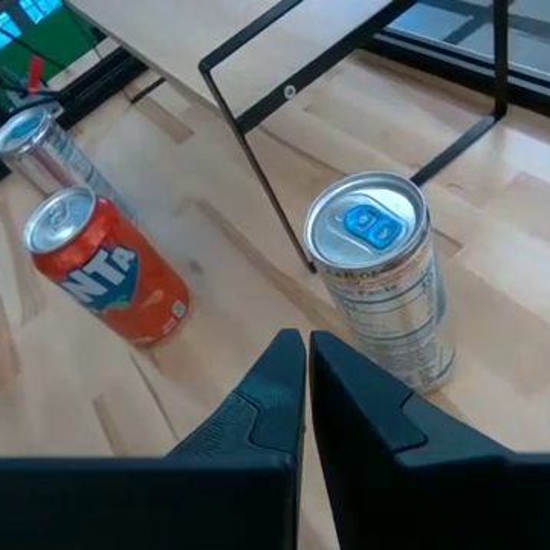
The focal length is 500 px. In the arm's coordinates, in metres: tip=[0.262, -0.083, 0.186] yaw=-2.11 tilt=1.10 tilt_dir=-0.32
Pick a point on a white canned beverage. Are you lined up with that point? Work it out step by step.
White canned beverage: at (367, 228)
Spot straight below the gripper: (440, 539)
Gap right in the image ≈ 0.009 m, ignoring height (the point only appears left of the landing spot because of the viewpoint)
Gap up in the image ≈ 0.087 m
Image right, in the arm's axes = (cos(yaw), sin(yaw)) = (cos(-2.11), sin(-2.11)) = (-0.513, -0.858)
Image up, in the arm's axes = (-sin(yaw), cos(yaw)) = (0.858, -0.513)
Move = gap right · image right + gap up · image up = 0.009 · (-0.513, -0.858) + 0.087 · (0.858, -0.513) = (0.070, -0.052) m
New position = tip + move = (0.262, -0.083) + (0.070, -0.052) = (0.332, -0.135) m
Distance to move = √(0.070² + (-0.052)²) = 0.087 m
Lined up (within 0.02 m)? 0.087 ≥ 0.02, so no
